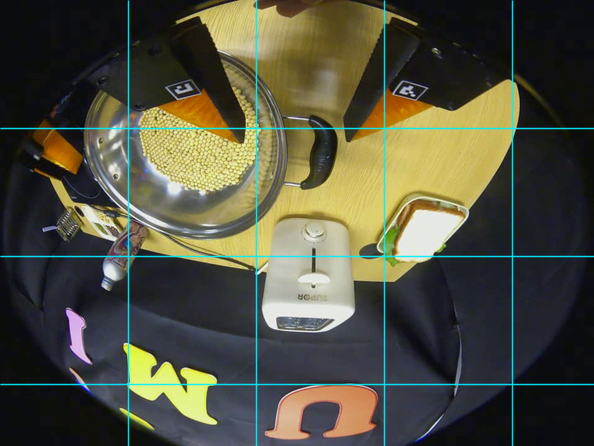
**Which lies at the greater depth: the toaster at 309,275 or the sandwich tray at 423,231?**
The sandwich tray.

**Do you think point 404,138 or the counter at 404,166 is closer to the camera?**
Point 404,138.

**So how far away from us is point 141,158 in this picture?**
21 cm.

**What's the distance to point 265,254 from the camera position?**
41 cm.

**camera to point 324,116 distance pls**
18 cm.

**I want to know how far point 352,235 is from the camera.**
33 cm.

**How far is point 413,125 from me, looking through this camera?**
17 cm.

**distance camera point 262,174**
21 cm.

